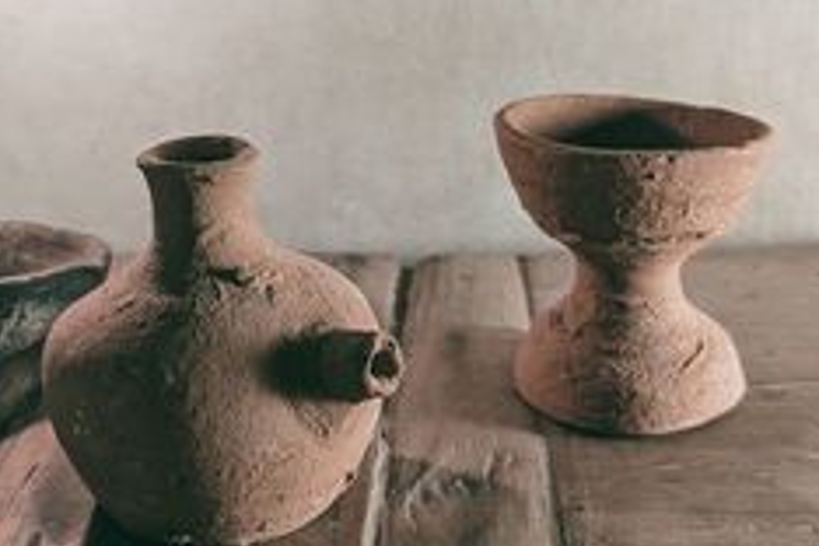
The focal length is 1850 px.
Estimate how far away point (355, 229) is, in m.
0.921
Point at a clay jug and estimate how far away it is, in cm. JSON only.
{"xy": [215, 365], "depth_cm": 58.6}
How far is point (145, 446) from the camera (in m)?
0.588
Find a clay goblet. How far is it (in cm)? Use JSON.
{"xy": [628, 253], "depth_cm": 67.2}
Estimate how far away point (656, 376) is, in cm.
68.2
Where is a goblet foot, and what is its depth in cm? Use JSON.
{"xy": [628, 372], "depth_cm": 68.3}
